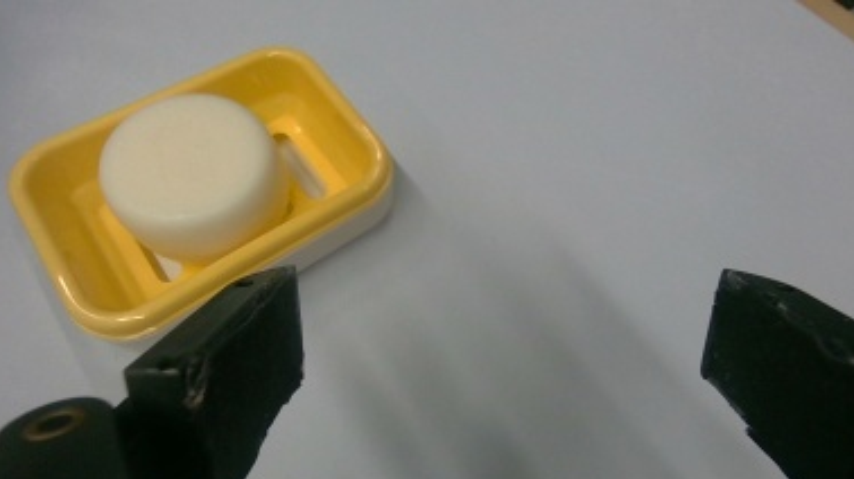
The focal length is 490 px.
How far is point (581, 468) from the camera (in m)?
0.19
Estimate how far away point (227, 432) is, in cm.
6.7
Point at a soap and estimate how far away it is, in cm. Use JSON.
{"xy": [193, 181], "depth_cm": 17.6}
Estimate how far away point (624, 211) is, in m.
0.25
